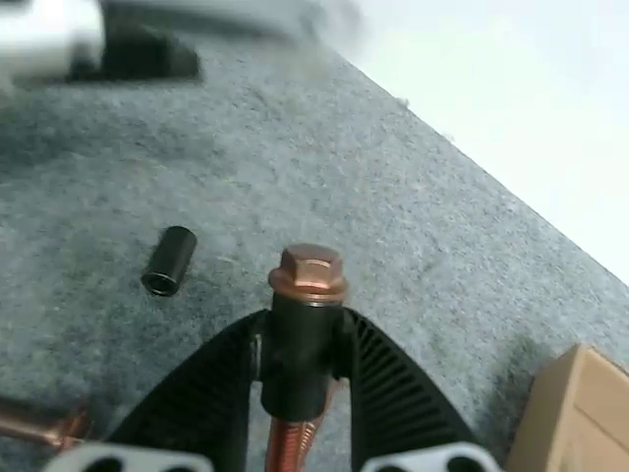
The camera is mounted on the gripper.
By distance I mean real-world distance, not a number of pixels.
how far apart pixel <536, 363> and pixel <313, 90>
Roughly 29.1 centimetres.
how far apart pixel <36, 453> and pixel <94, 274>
Roughly 7.8 centimetres.
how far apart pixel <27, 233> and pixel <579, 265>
Roughly 41.4 centimetres.
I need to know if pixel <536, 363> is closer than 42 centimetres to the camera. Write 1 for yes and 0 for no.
1
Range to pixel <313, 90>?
Depth: 41.3 centimetres.
